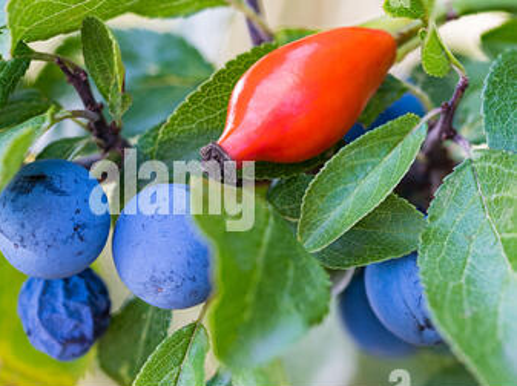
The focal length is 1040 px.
Question: Estimate the actual length of the glossy red fruit at (x=306, y=95). Report lengths in cm.
Answer: Approx. 2.0cm.

Question: What's the dark blue fruit at (x=161, y=248)'s width (cm)?
Answer: Approx. 1.3cm.

Question: Does the glossy red fruit at (x=306, y=95) fit in 2.5cm of space side to side?
Answer: Yes.

Question: Please report the distance between the lens and the dark blue fruit at (x=161, y=248). Report lengths in cm.
Answer: Approx. 10.6cm.

